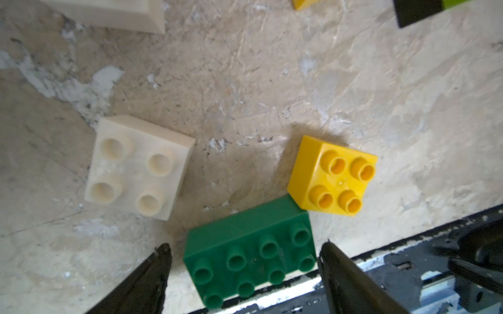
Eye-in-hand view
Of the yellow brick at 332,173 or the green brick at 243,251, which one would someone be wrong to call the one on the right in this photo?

the green brick

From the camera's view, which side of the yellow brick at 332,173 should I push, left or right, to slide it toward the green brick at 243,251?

right

